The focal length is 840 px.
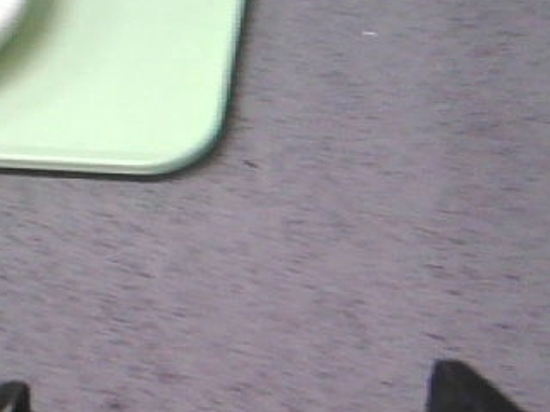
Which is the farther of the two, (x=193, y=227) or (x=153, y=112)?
(x=153, y=112)

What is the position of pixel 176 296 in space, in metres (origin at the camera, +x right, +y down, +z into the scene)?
(-0.041, 0.038, 0.351)

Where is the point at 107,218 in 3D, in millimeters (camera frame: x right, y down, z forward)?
(-76, 6, 380)

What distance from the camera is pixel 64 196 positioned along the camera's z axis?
389 millimetres

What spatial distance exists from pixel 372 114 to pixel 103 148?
0.432 feet

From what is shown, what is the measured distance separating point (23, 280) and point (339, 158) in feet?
0.51

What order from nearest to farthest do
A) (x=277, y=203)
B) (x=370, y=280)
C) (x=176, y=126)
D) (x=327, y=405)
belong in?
(x=327, y=405) → (x=370, y=280) → (x=277, y=203) → (x=176, y=126)

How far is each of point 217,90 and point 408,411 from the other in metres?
0.19

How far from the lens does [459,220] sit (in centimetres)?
37.2

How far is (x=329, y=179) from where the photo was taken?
391 mm

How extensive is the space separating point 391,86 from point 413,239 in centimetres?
9.7

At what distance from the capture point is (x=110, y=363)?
0.33 m

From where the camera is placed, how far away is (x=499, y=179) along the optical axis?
38.7cm

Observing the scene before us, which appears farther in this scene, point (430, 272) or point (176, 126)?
point (176, 126)

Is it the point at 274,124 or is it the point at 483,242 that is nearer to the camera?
the point at 483,242

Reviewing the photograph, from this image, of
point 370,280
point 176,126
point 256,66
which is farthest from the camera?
point 256,66

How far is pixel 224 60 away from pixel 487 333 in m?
0.19

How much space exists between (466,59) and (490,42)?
0.02 metres

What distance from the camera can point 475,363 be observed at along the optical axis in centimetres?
32.7

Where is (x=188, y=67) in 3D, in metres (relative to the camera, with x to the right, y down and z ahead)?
(-0.046, -0.073, 0.442)

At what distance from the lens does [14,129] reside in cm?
41.7

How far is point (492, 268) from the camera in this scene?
355mm

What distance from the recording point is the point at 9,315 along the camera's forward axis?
13.71 inches
